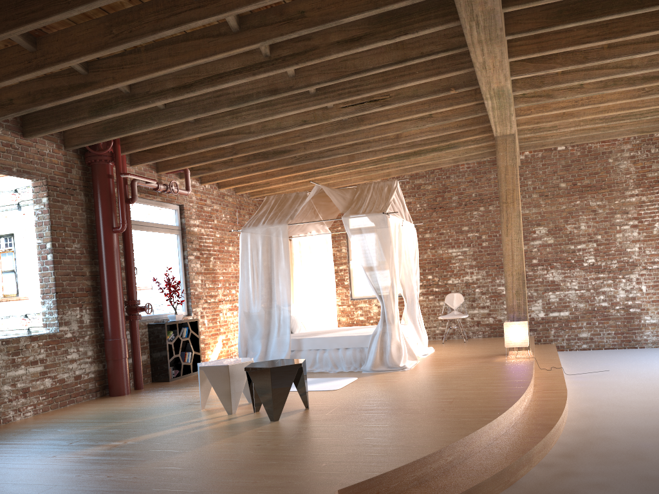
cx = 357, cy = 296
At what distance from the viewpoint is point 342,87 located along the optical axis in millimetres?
6442

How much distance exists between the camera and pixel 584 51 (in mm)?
6213

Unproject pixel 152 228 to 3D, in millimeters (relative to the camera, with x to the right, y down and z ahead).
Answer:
(-3084, -1020, 8503)

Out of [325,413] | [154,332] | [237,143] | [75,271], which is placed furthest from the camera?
[154,332]

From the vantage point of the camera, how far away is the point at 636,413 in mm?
5612

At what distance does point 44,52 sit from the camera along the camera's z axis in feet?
15.6

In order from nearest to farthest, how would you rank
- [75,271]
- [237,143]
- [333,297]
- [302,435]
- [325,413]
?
[302,435]
[325,413]
[75,271]
[237,143]
[333,297]

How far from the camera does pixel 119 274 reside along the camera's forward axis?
7.22 meters

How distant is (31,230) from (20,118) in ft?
51.6

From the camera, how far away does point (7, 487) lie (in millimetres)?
3763

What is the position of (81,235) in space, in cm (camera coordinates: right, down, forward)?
(-344, -75, 706)

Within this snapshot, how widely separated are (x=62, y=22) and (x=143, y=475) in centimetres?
364

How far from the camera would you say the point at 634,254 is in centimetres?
992

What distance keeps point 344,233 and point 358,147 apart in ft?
9.39

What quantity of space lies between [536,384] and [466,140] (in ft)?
15.2

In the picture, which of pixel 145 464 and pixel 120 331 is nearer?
pixel 145 464

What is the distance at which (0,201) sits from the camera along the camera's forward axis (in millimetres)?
20478

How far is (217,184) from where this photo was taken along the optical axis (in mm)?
10242

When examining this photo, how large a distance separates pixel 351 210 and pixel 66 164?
3.63 m

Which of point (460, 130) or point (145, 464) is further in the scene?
point (460, 130)

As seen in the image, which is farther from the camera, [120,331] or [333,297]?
[333,297]

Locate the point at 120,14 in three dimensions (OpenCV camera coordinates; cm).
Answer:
(-190, -225, 452)

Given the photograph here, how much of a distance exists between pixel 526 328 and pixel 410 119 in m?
3.32
